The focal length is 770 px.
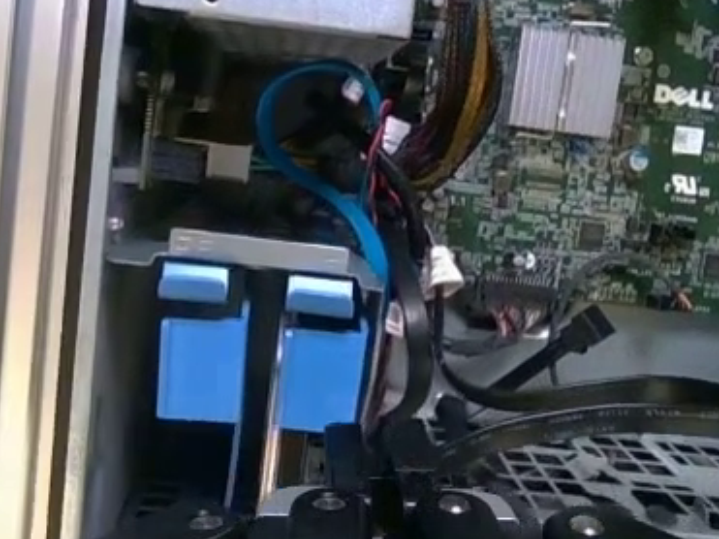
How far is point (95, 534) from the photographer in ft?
0.755

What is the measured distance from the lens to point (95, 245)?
0.170 m

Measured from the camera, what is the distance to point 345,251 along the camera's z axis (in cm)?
19.1

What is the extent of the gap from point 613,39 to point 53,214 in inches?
9.82

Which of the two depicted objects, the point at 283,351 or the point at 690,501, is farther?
the point at 690,501

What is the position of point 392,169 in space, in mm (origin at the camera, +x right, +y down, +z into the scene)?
(10, -32, 244)

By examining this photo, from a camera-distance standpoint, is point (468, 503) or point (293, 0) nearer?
point (468, 503)

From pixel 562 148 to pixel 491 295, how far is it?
0.229 feet

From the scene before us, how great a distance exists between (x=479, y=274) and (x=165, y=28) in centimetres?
18.8

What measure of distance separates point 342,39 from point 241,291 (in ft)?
0.219

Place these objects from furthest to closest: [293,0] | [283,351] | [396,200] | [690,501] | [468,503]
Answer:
1. [690,501]
2. [396,200]
3. [283,351]
4. [293,0]
5. [468,503]

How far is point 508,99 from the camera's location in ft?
1.037

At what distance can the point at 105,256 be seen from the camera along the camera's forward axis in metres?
0.178

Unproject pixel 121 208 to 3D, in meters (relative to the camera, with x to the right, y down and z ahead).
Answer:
(-0.059, -0.015, 0.187)

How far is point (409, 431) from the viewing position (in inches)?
6.30

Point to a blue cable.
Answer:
(266, 119)

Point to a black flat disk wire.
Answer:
[601, 423]

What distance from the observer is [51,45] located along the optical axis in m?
0.316

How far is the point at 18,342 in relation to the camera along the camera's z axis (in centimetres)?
33.6
